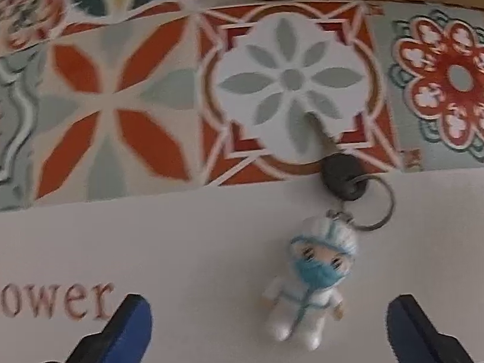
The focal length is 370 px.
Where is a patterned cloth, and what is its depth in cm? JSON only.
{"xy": [92, 50], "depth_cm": 17.0}
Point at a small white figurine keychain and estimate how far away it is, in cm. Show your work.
Position in the image: (303, 299)
Endpoints: (284, 340), (347, 219)
Span in the image = sqrt((347 - 284)**2 + (340 - 219)**2) = 136 px
Actual span ~ 5.3 cm
Depth = focal length * actual span / span in the image = 370 * 5.3 / 136 = 14.4 cm
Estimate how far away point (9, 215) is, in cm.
15.6
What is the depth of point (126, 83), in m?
0.17
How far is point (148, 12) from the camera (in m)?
0.17
